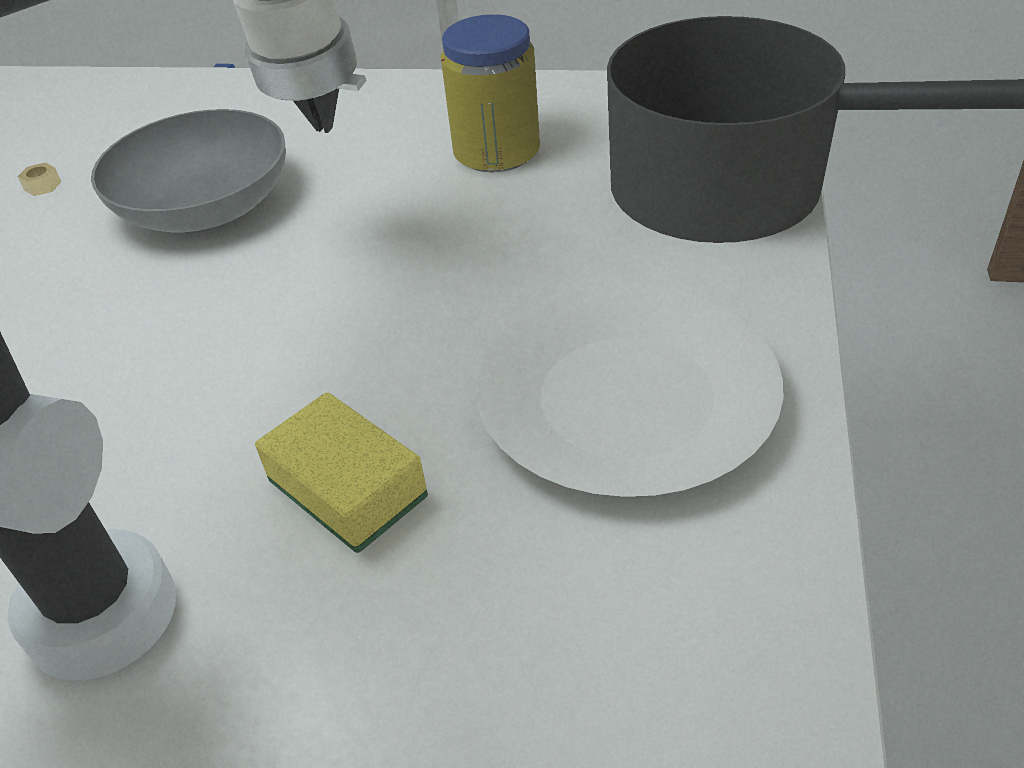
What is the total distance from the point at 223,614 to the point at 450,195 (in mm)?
472

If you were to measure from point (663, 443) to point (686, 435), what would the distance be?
18 millimetres

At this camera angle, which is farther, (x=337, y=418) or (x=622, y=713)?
(x=337, y=418)

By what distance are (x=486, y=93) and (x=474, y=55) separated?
0.118ft

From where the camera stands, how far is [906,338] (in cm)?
181.9

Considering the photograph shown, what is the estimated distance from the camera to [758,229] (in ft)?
2.724

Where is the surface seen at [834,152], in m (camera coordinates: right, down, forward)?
(0.767, -0.551, 2.297)

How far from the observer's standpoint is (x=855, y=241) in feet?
6.705

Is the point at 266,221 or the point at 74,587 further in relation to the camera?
the point at 266,221

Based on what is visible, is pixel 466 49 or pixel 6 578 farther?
pixel 466 49

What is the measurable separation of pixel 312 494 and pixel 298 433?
52 mm

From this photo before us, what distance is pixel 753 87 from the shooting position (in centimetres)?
92.9

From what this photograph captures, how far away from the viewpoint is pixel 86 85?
3.782 feet

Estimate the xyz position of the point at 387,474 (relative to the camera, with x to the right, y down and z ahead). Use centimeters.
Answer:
(-8.0, 5.8, 62.1)

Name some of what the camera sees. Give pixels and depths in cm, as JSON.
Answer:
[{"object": "bowl", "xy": [191, 169], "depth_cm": 97.6}, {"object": "sponge", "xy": [343, 470], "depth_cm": 62.6}]

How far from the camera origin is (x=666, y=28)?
0.895 meters

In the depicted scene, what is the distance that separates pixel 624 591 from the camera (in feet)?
1.941

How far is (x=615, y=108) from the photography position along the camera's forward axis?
0.823 m
